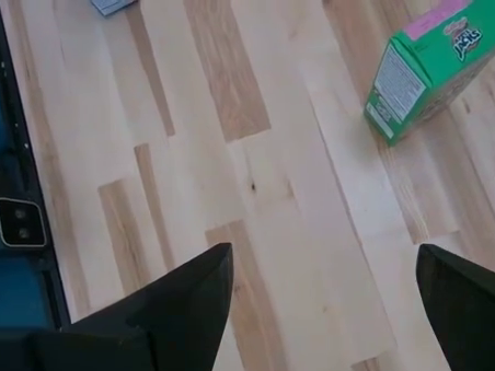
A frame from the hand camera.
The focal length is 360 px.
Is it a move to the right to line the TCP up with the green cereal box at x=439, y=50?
yes
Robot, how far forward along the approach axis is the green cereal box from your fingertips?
5.4 inches ahead.
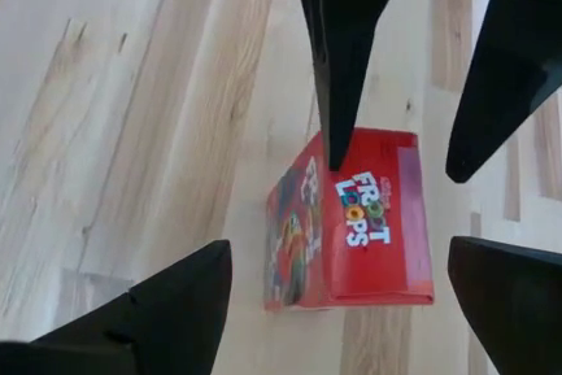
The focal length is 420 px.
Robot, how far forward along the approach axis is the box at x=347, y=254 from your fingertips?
1.7 inches ahead.
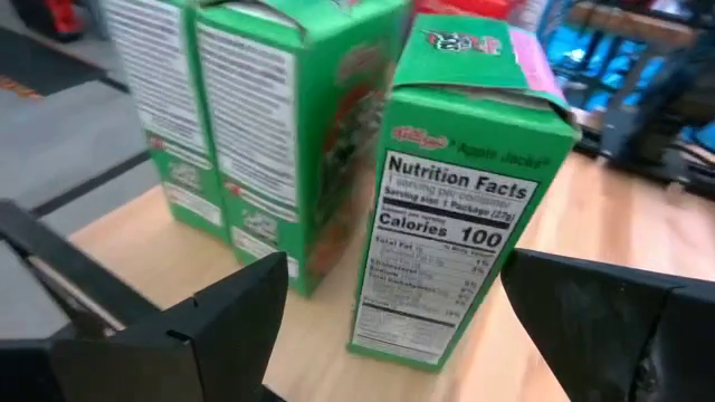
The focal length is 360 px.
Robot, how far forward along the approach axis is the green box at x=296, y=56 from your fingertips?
0.3 inches ahead.
